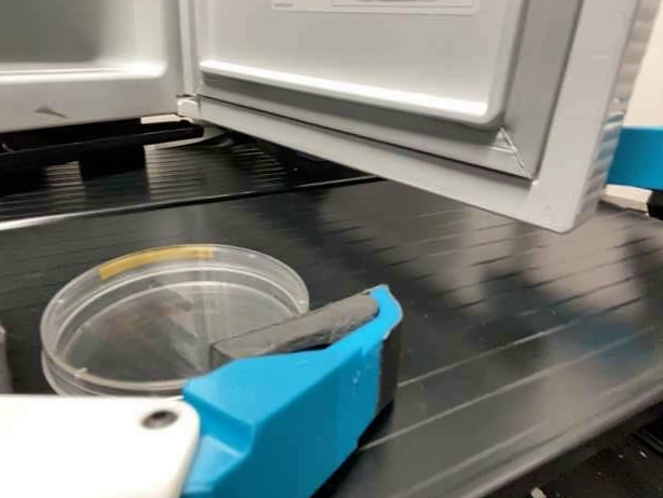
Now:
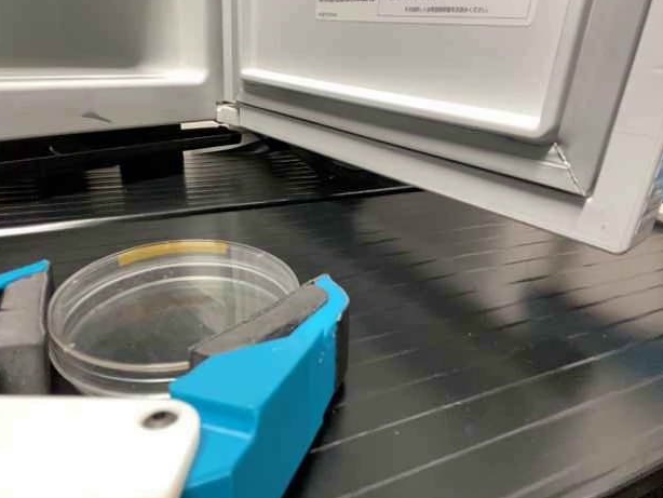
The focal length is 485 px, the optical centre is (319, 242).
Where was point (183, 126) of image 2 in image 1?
[143, 121]
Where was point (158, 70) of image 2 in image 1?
[115, 64]
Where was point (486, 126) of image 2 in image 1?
[438, 114]
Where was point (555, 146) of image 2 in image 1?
[502, 131]
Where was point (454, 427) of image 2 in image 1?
[410, 402]
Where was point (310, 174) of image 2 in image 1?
[275, 166]
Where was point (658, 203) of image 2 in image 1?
[599, 184]
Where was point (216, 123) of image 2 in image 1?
[177, 117]
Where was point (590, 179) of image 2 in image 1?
[535, 163]
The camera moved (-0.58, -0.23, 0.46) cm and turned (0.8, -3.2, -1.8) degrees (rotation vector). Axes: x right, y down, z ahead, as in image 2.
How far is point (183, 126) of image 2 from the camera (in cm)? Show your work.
In image 1: (143, 121)
Lens distortion: small
With the camera's turn undone = (143, 121) rotated by (-0.8, 3.2, 1.8) degrees = (177, 125)
Shift in x = 177 - 183 = -6 px, too small to triangulate
Depth: about 43.4 cm
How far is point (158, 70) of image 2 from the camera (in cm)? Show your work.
In image 1: (115, 64)
Lens distortion: small
With the camera's turn undone = (115, 64) rotated by (-0.8, 3.2, 1.8) degrees = (152, 70)
Shift in x = 152 - 158 = -6 px, too small to triangulate
Depth: about 45.8 cm
